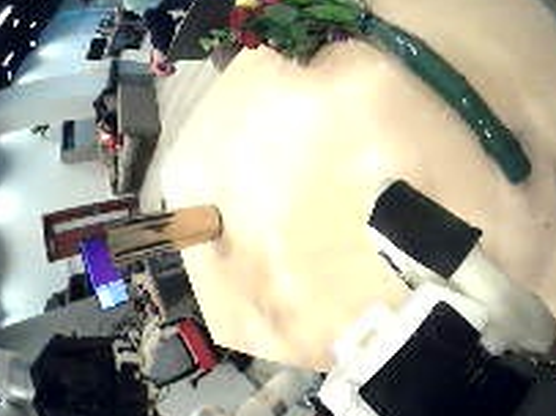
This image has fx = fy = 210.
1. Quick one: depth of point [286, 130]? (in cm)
38.2 centimeters
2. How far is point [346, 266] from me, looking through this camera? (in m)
0.322 meters
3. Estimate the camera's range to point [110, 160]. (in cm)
309.5 centimeters
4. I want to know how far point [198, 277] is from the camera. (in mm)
695 millimeters
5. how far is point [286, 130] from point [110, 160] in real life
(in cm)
409.2 centimeters
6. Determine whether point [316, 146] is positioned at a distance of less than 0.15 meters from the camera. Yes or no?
no
